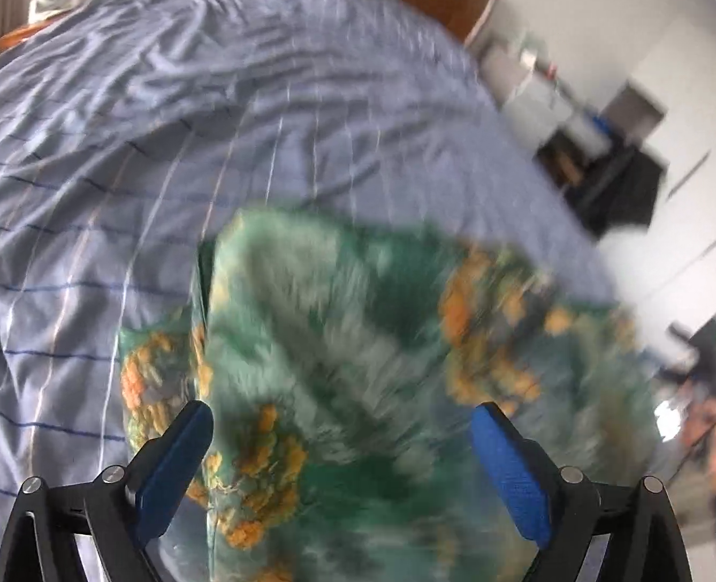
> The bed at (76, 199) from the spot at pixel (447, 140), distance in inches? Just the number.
25
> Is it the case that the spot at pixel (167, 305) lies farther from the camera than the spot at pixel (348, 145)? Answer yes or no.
no
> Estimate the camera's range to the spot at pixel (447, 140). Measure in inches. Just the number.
24
